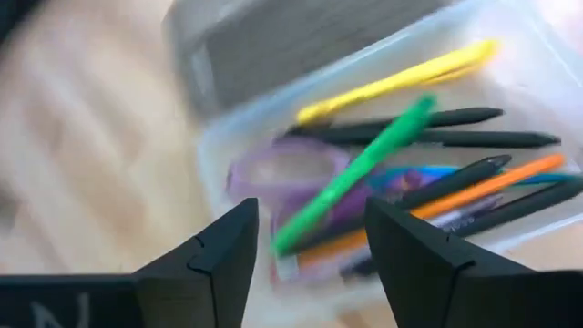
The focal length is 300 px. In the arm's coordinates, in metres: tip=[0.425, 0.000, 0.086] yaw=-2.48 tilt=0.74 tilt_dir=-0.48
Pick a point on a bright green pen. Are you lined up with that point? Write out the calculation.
Bright green pen: pixel (354, 173)
Spot straight below the gripper: (356, 232)
Gap right in the picture ≈ 0.001 m
Gap up in the picture ≈ 0.036 m
Picture right, in the arm's axes = (cos(yaw), sin(yaw)) = (cos(-2.48), sin(-2.48)) = (-0.789, -0.614)
Picture up, in the arm's axes = (-sin(yaw), cos(yaw)) = (0.614, -0.789)
Move = gap right × picture right + gap up × picture up = 0.001 × (-0.789, -0.614) + 0.036 × (0.614, -0.789) = (0.021, -0.029) m
Goal = tip + move = (0.425, 0.000) + (0.021, -0.029) = (0.446, -0.029) m
Distance to move = √(0.021² + (-0.029)²) = 0.036 m
Lined up (within 0.02 m)? 0.036 ≥ 0.02, so no
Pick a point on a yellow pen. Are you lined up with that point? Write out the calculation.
Yellow pen: pixel (402, 80)
Spot straight below the gripper: (356, 232)
Gap right in the picture ≈ 0.036 m
Gap up in the picture ≈ 0.097 m
Picture right, in the arm's axes = (cos(yaw), sin(yaw)) = (cos(-2.48), sin(-2.48)) = (-0.789, -0.614)
Picture up, in the arm's axes = (-sin(yaw), cos(yaw)) = (0.614, -0.789)
Move = gap right × picture right + gap up × picture up = 0.036 × (-0.789, -0.614) + 0.097 × (0.614, -0.789) = (0.031, -0.099) m
Goal = tip + move = (0.425, 0.000) + (0.031, -0.099) = (0.456, -0.099) m
Distance to move = √(0.031² + (-0.099)²) = 0.104 m
Lined up (within 0.02 m)? 0.104 ≥ 0.02, so no
